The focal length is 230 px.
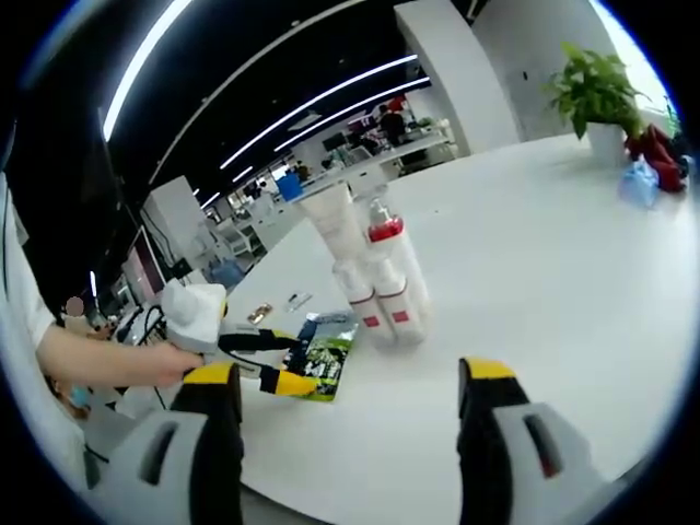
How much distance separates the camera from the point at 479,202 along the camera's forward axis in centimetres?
46.2

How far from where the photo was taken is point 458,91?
5.673 ft

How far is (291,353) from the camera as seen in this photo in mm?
323

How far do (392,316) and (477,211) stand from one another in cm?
35.5

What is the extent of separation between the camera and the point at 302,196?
2773mm

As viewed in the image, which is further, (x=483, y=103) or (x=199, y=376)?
(x=483, y=103)

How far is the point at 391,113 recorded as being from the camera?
3.380 metres

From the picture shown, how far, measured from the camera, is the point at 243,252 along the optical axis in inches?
135.11

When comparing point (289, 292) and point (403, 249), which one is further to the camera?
point (289, 292)

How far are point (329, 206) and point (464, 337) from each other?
205 millimetres

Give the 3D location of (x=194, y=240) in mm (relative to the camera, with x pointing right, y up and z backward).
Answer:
(-3005, 412, -3748)

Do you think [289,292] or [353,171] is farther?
[353,171]

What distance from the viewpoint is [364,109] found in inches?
193.65

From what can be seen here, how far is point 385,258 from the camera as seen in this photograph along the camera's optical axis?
0.206m

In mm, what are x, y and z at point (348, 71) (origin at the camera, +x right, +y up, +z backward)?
(8, 3624, -3276)

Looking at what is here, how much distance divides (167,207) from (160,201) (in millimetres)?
217

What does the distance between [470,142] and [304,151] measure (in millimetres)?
4372

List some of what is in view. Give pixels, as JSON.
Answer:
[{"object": "white short sleeve", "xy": [24, 306]}]
